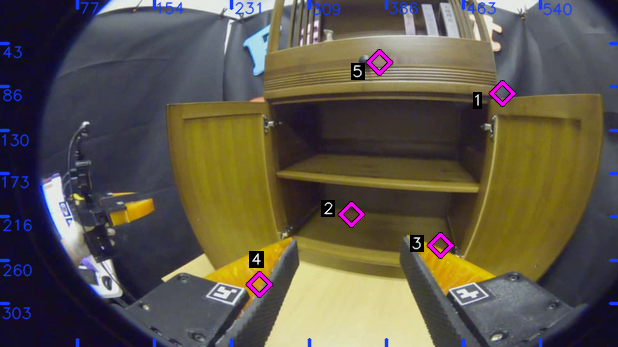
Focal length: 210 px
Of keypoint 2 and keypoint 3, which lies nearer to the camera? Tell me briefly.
In the depth comparison of keypoint 2 and keypoint 3, the closer one is keypoint 3.

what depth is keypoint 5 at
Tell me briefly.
Looking through the camera, keypoint 5 is about 35.8 cm away.

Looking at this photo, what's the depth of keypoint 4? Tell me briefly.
Seen from the camera, keypoint 4 lies at a depth of 9.5 cm.

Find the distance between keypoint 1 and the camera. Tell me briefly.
Keypoint 1 sits 57.8 cm from the camera.

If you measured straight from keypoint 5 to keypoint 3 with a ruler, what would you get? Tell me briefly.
Straight-line distance, keypoint 5 to keypoint 3: 65.7 cm.

